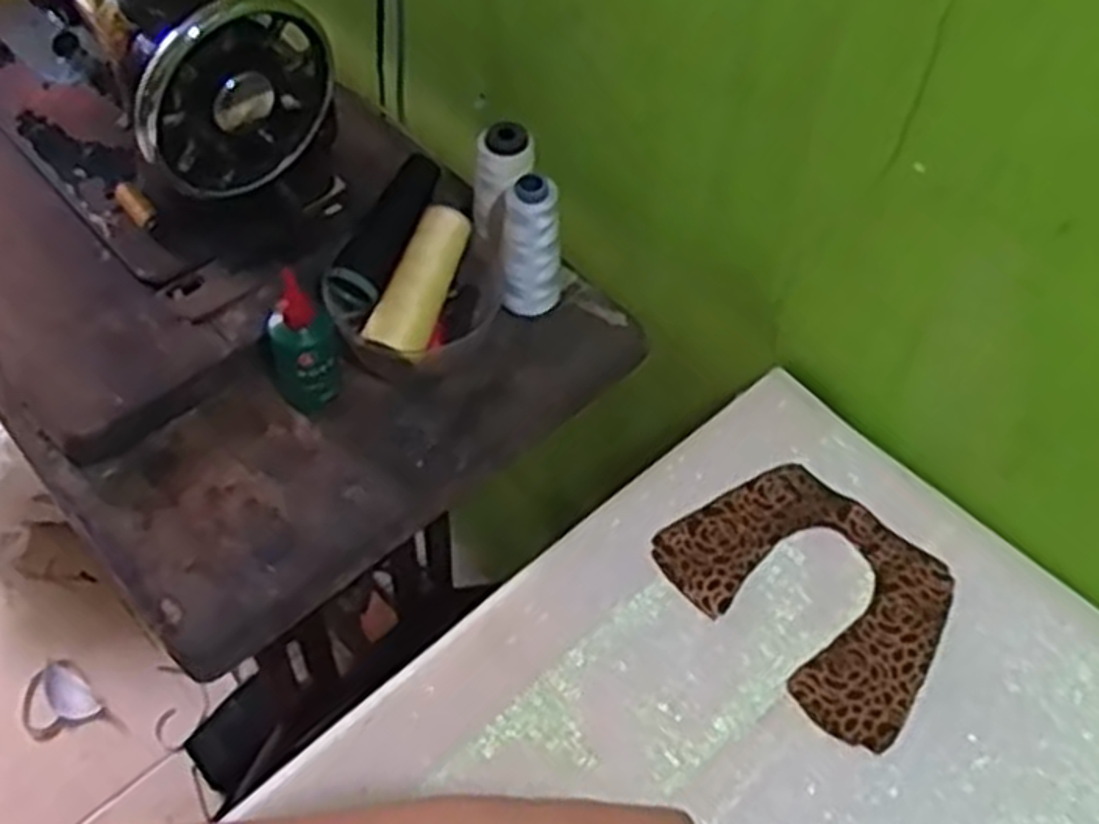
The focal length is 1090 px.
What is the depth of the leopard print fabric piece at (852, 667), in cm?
65.5
